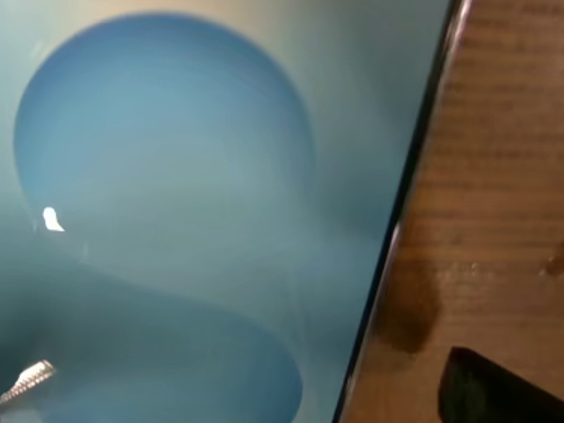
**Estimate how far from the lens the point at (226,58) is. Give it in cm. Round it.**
Depth: 7 centimetres.

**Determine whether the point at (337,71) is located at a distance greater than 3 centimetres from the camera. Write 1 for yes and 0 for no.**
1

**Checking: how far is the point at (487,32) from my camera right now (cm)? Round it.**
It's roughly 7 centimetres from the lens.

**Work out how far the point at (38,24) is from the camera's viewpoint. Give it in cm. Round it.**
6 centimetres.

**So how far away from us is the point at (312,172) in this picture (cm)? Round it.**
8 centimetres, roughly.

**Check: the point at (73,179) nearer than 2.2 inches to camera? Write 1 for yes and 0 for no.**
0

